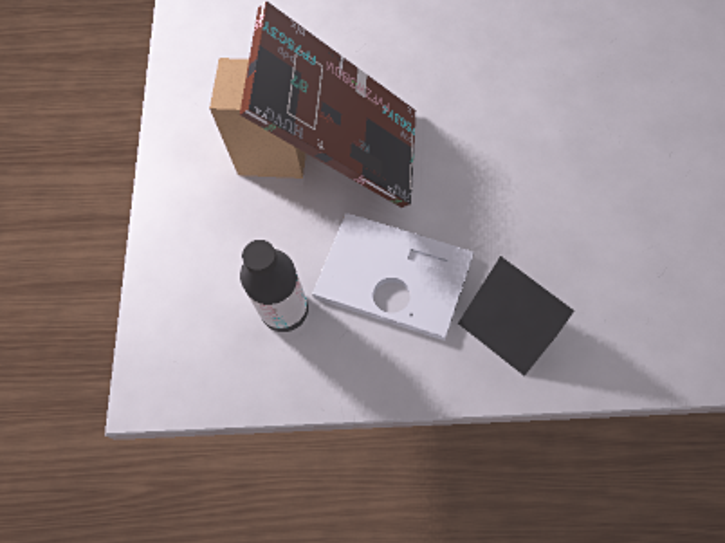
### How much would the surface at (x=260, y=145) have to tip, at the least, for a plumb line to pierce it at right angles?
Roughly 90°

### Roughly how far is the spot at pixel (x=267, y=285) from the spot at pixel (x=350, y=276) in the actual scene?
Roughly 134 millimeters

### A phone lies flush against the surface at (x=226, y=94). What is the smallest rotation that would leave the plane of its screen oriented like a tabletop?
Roughly 0°

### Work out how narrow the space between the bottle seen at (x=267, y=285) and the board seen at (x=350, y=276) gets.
Roughly 7 millimeters

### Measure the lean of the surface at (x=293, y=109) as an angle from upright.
Roughly 43°

